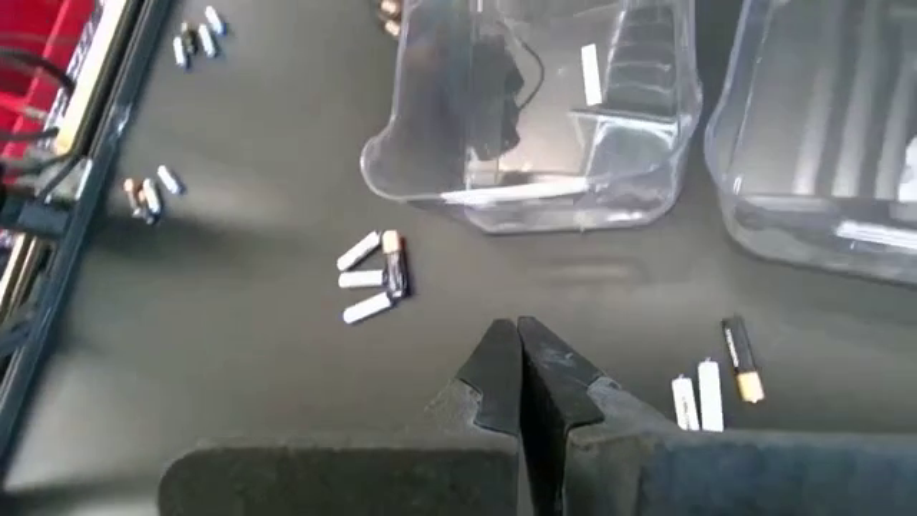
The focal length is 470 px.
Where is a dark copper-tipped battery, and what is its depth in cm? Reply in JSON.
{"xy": [750, 384], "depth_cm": 24.0}
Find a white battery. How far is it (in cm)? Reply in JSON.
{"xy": [708, 367], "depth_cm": 24.9}
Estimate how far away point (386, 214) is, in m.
0.378
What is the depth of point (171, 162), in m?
0.529
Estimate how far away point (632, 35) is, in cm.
31.9
